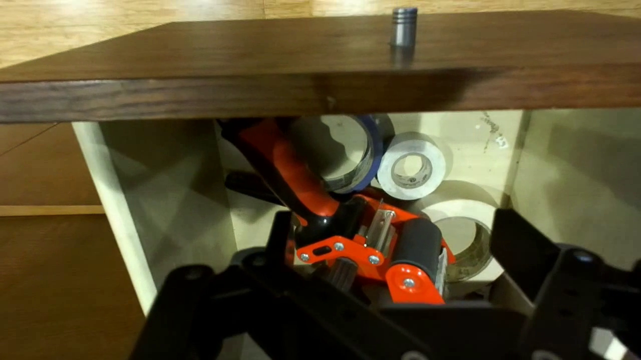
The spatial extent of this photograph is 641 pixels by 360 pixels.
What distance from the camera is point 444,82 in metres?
0.11

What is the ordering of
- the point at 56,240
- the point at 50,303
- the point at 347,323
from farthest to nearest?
the point at 56,240 > the point at 50,303 > the point at 347,323

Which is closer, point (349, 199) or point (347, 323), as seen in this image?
point (347, 323)

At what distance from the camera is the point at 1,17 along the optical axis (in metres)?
1.04

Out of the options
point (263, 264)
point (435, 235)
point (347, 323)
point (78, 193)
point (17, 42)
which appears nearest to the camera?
point (347, 323)

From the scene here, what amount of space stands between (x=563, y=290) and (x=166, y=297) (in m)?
0.10

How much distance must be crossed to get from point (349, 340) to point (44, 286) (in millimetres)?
365

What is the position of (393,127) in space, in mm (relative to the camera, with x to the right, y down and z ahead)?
(62, -47, 320)

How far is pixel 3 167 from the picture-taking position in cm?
52.5

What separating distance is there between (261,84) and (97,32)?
1199 millimetres

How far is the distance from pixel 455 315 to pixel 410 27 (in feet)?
0.42

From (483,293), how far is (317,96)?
1.021ft

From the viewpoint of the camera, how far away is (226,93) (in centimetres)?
11.7

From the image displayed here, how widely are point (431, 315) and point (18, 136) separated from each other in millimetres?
780

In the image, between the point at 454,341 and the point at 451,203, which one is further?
the point at 451,203

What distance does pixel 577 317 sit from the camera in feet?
0.27

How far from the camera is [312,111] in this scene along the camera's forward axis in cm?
11.9

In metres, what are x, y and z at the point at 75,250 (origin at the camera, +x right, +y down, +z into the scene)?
(-0.252, 0.070, 0.376)

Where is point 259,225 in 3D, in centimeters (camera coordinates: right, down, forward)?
(-6.3, 4.4, 37.1)

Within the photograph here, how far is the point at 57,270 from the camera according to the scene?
34.9 centimetres

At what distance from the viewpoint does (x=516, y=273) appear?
0.14 metres

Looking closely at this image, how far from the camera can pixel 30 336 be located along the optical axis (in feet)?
0.93

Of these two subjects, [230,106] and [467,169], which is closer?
[230,106]
